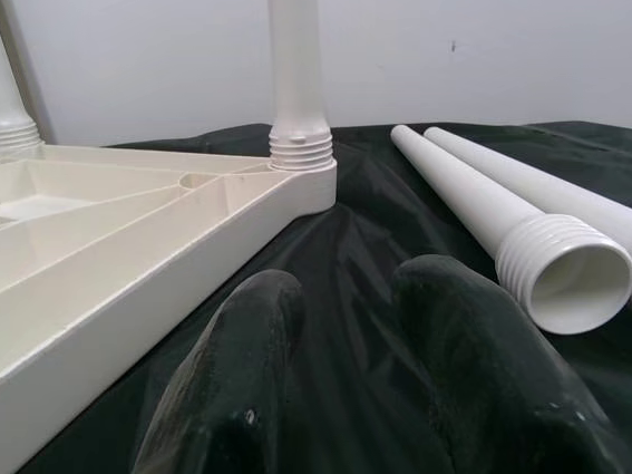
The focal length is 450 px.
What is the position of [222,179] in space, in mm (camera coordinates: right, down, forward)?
(-63, -39, 303)

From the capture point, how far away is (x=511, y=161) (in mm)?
336

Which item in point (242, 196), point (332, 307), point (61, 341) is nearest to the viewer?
point (61, 341)

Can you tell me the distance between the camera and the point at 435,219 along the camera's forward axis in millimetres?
310

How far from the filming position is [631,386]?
0.489 ft

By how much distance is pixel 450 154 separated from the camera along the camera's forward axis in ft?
1.212

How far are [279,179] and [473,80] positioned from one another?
39.0 centimetres

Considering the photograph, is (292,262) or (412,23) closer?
(292,262)

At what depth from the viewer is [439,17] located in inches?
21.80

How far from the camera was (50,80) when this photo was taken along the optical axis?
525 millimetres

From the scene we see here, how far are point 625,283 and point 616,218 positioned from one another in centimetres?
4.4

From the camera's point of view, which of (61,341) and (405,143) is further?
(405,143)

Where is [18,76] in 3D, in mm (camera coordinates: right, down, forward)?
(-347, -187, 519)

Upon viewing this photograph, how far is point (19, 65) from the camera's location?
51.7 centimetres

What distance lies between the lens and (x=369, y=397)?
15.2cm

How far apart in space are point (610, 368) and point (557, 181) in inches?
5.77

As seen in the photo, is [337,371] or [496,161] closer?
[337,371]

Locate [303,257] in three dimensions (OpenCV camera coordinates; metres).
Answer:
(-0.007, 0.012, 0.260)

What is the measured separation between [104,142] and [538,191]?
49.5cm

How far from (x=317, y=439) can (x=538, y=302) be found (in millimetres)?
102

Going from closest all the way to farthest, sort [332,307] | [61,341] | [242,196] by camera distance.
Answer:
[61,341] < [332,307] < [242,196]

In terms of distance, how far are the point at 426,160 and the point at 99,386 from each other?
29.0 cm

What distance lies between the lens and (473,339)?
0.068 metres
